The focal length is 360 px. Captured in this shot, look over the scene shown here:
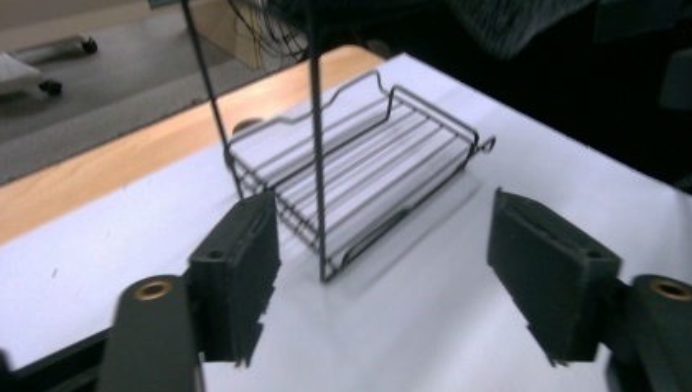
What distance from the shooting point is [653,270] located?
29.6cm

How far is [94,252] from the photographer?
0.277 m

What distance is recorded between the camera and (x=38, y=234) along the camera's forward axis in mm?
285

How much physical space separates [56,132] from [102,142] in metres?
0.180

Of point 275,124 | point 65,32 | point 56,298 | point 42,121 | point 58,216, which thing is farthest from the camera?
point 42,121

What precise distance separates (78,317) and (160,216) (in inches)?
3.65

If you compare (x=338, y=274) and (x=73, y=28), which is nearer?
(x=338, y=274)

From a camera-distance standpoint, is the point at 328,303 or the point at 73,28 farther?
the point at 73,28

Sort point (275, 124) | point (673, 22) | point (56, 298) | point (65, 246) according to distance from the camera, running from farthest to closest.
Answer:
point (275, 124) > point (65, 246) > point (56, 298) > point (673, 22)

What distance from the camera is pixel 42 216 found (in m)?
0.318

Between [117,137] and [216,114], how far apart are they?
1.251 metres

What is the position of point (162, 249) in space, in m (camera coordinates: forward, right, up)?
(0.283, -0.146, -0.043)

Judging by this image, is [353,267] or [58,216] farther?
[58,216]

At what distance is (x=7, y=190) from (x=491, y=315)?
444mm

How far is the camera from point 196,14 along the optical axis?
5.582ft

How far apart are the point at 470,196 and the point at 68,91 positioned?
1672mm

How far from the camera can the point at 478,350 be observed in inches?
9.67

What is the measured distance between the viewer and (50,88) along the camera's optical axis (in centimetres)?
135.8

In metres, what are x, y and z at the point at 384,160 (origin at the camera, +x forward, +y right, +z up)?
(0.369, 0.040, 0.036)

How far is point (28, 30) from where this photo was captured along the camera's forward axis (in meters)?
1.005

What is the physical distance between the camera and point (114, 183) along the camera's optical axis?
350 millimetres

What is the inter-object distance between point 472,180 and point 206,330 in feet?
1.076

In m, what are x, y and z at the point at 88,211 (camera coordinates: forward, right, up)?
(0.303, -0.219, -0.013)
